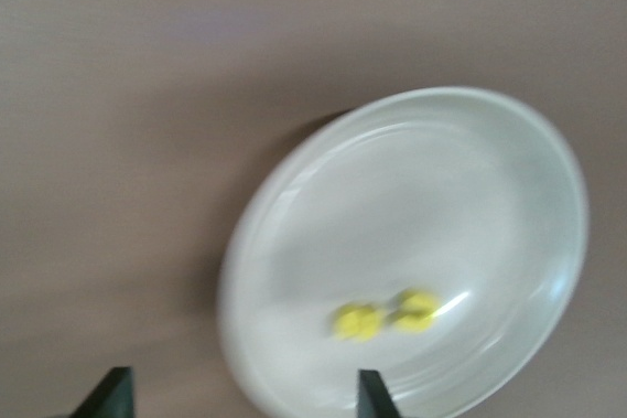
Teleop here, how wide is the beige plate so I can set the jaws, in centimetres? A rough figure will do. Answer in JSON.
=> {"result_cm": 22}
